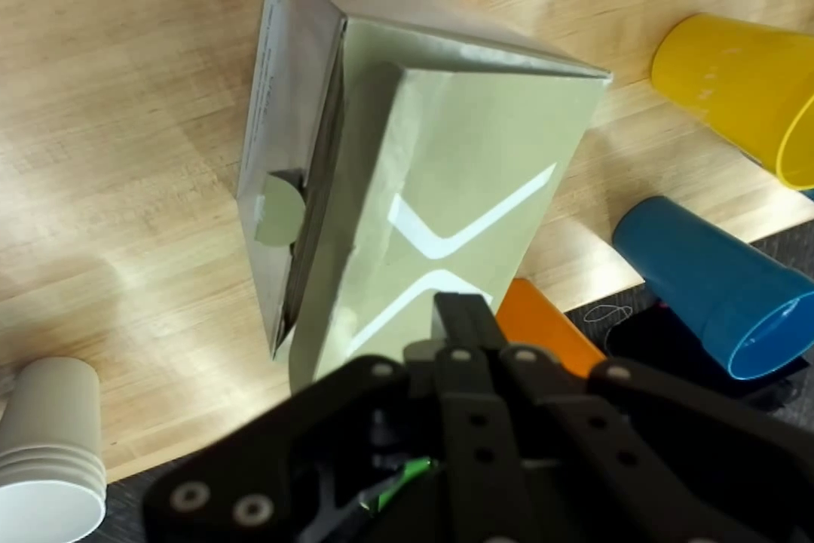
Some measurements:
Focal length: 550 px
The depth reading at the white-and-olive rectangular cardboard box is 197 mm.
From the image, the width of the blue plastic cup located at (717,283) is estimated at 79 mm.
